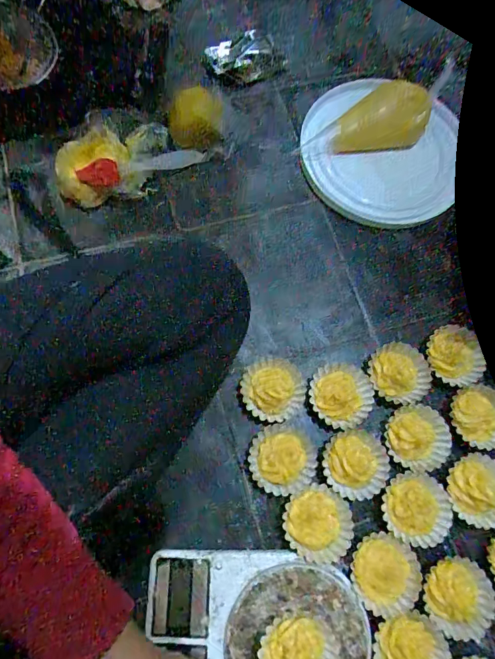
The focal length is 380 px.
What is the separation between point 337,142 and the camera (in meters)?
0.531

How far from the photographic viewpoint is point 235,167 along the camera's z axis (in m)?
0.554

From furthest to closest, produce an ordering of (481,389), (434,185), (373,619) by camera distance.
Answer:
(434,185) > (481,389) > (373,619)

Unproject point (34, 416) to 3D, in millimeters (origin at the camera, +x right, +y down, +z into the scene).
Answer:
(-228, 94, 405)

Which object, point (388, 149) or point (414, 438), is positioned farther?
point (388, 149)

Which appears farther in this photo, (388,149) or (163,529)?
(388,149)

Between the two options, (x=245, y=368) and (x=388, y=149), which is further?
(x=388, y=149)

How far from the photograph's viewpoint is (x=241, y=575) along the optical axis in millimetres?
382

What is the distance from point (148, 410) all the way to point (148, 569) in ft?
0.523

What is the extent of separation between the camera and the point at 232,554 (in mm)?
390

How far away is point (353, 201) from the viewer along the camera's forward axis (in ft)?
1.762

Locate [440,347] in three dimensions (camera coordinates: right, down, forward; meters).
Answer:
(0.233, 0.022, 0.457)

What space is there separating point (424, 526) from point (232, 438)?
0.228 metres

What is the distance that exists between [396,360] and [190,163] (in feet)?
1.270

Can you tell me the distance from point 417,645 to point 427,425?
0.217 metres

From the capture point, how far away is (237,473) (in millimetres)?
425

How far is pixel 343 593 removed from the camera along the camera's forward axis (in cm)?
37.5

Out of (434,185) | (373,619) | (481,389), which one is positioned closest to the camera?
(373,619)

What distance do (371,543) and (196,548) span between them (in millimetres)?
186

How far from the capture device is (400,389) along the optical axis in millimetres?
444

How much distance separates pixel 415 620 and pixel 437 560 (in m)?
0.062

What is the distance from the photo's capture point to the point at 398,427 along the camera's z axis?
0.434 m

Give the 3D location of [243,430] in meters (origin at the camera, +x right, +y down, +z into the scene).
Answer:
(-0.004, 0.116, 0.434)
